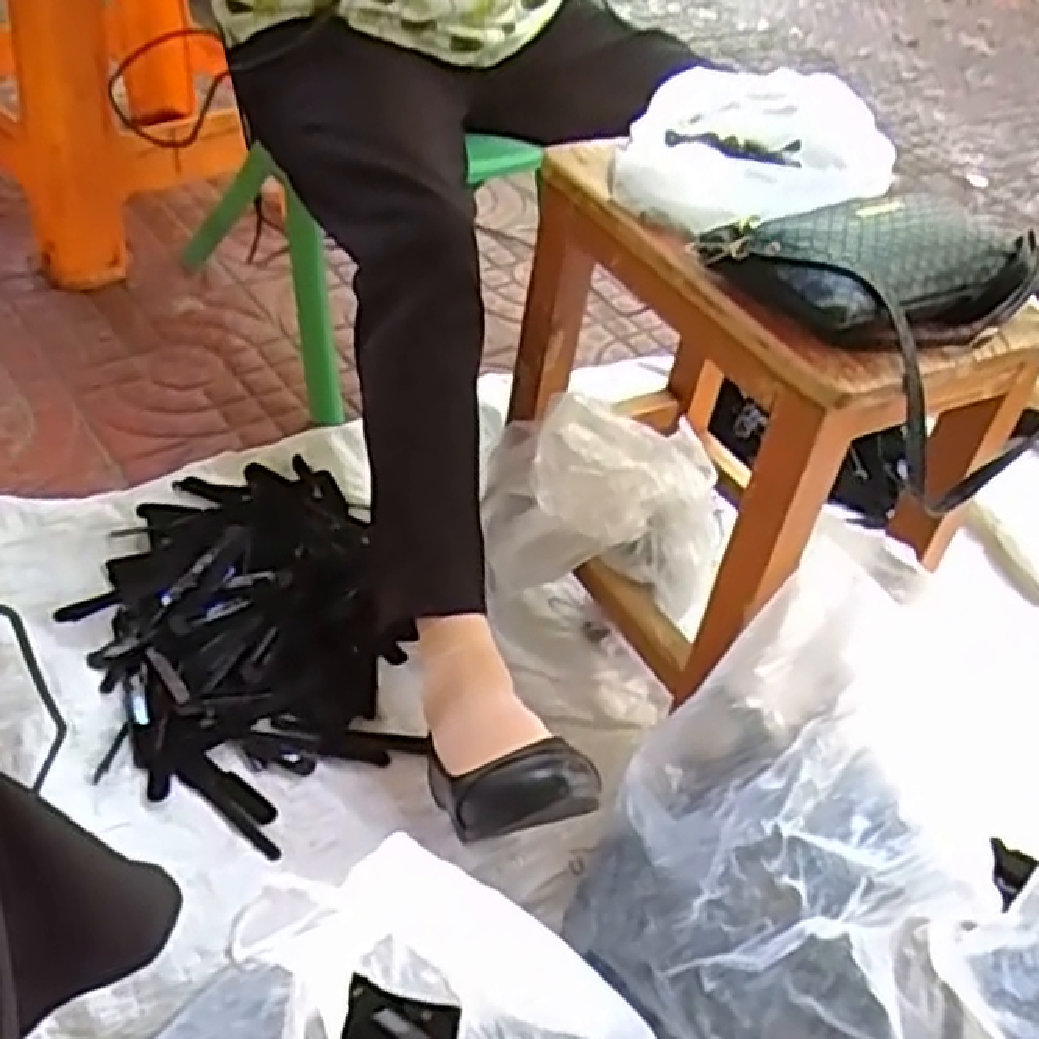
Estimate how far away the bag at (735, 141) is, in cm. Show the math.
Endpoints: (611, 195), (887, 137)
Actual span ≈ 19.8 cm
Span in pixels = √((887 − 611)² + (195 − 137)²) = 282 px
Focal length ≈ 1100 px
Depth = focal length × actual span / span in pixels = 1100 × 19.8 / 282 = 77.2 cm
